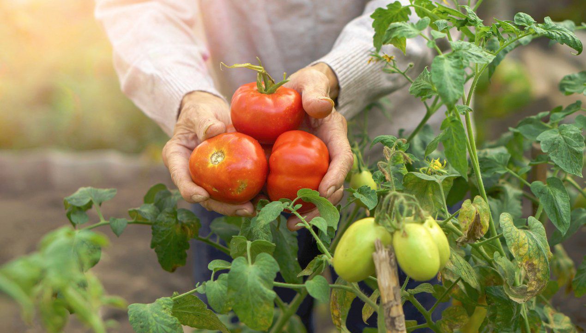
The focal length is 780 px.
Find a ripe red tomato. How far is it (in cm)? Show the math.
Location: (296, 165)
Endpoints: (283, 197), (309, 133)
Size in pixels = sqrt((309 - 283)^2 + (197 - 133)^2) = 69 px
Physical size ≈ 7.0 cm
Distance = focal length * physical size / size in pixels = 780 * 7.0 / 69 = 79.1 cm
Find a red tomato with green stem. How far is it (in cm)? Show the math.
Location: (265, 107)
Endpoints: (221, 63), (292, 130)
Size in pixels = sqrt((292 - 221)^2 + (130 - 63)^2) = 98 px
Physical size ≈ 10.3 cm
Distance = focal length * physical size / size in pixels = 780 * 10.3 / 98 = 82.0 cm
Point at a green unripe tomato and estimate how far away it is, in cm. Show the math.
Location: (359, 249)
Endpoints: (342, 278), (374, 218)
Size in pixels = sqrt((374 - 342)^2 + (278 - 218)^2) = 68 px
Physical size ≈ 5.3 cm
Distance = focal length * physical size / size in pixels = 780 * 5.3 / 68 = 60.8 cm
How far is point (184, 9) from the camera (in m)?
1.05
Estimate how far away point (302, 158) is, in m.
0.78
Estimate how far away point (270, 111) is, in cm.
80.9
